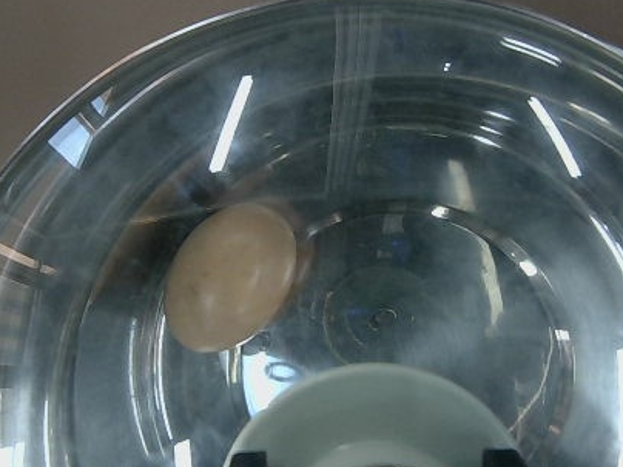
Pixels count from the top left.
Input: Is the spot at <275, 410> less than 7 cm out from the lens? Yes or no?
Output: No
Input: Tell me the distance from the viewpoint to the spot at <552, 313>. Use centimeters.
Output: 26.5
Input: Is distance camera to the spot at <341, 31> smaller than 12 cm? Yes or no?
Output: No
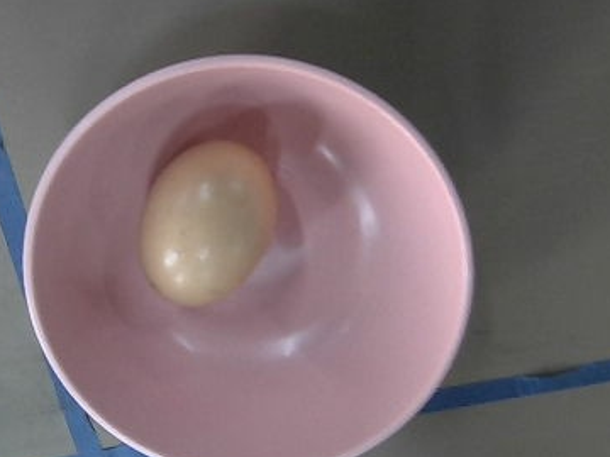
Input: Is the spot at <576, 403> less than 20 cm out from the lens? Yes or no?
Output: No
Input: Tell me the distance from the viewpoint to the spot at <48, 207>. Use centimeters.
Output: 22.5
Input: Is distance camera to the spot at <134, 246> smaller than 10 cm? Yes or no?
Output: No
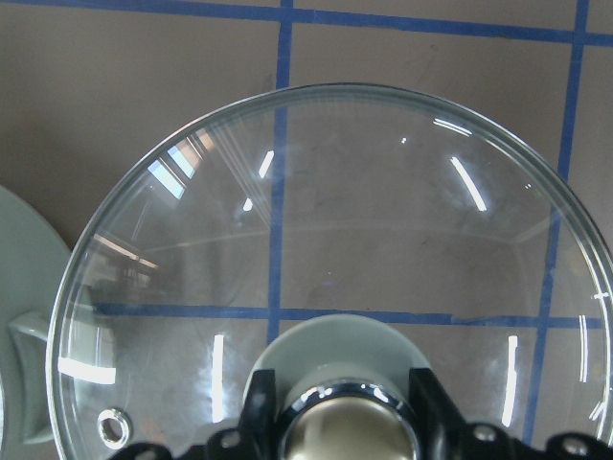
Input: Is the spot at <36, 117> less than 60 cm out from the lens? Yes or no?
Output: Yes
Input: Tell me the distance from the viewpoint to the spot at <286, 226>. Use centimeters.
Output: 30.9
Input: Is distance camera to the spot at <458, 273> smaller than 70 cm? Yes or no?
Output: Yes
